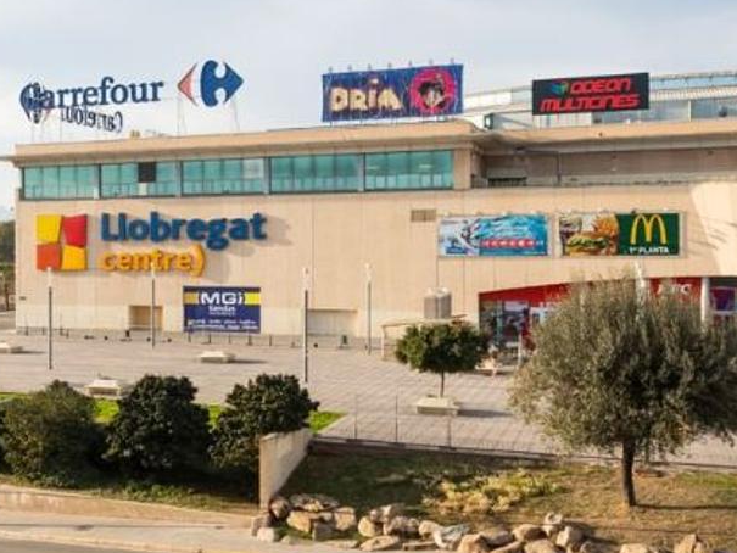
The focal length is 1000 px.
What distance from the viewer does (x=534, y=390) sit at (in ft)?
102

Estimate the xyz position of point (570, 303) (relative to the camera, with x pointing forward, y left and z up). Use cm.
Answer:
(3178, -639, -85)

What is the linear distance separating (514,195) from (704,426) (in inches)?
1627

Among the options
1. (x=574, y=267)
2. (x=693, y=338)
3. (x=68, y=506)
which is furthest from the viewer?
(x=574, y=267)

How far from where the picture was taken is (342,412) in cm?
4582

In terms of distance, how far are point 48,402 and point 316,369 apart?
77.9 feet

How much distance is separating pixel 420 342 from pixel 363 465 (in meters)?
9.76

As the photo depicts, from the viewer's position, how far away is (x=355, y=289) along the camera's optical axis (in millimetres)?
73894

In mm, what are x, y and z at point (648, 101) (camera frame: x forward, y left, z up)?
(70567, -19798, 12369)

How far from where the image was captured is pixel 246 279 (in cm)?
7723

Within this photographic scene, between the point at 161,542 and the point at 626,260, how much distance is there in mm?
43663

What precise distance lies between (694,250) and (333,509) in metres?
40.8

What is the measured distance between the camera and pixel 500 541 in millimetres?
30144

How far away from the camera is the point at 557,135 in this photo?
73.8m

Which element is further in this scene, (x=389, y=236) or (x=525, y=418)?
(x=389, y=236)

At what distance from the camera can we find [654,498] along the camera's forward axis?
32708mm

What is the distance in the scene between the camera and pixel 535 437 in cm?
4037

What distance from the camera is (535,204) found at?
227 feet

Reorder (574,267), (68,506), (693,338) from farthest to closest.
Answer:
(574,267) > (68,506) > (693,338)

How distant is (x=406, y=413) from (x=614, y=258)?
2737 cm

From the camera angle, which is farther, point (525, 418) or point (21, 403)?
point (21, 403)

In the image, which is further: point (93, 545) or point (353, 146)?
point (353, 146)

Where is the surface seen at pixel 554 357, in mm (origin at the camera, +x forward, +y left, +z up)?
(30919, -5718, -2472)
